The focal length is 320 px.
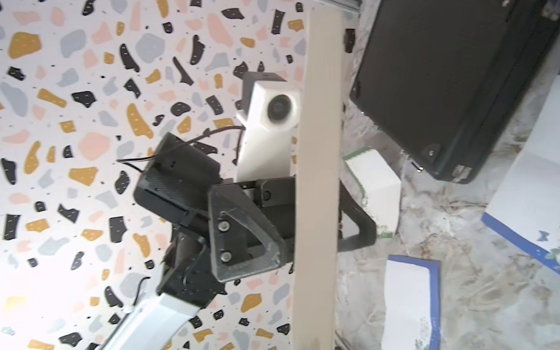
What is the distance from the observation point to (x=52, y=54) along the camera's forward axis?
68.1 centimetres

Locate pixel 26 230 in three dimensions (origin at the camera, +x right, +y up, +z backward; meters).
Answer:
(-0.529, -0.112, -0.705)

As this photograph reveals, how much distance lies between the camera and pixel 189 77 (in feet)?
2.44

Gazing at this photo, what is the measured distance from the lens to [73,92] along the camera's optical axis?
69.8 cm

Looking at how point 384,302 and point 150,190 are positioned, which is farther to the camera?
point 384,302

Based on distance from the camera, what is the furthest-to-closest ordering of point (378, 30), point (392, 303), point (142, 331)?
point (378, 30)
point (392, 303)
point (142, 331)

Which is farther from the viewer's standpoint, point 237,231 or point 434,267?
point 434,267

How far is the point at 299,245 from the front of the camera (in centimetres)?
8.8

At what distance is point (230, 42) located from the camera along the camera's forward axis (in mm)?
756

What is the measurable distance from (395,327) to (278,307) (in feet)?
1.40

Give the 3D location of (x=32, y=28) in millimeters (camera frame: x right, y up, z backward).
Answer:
(-474, 261, -667)

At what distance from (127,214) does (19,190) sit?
0.20 meters

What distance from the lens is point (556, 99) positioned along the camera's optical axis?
11.82 inches

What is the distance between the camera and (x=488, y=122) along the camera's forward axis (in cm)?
34.0

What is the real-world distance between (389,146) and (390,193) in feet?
0.28

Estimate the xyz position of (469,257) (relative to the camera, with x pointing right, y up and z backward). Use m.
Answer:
(0.240, -0.097, -0.373)

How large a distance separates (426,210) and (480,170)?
102mm

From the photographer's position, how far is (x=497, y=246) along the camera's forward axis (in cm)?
34.1

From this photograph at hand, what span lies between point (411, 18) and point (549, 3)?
18.6 centimetres

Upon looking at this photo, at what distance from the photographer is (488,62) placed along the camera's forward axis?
1.038ft

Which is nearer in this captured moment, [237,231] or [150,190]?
[237,231]

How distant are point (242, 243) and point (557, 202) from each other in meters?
0.30

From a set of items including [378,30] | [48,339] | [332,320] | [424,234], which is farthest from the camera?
[48,339]
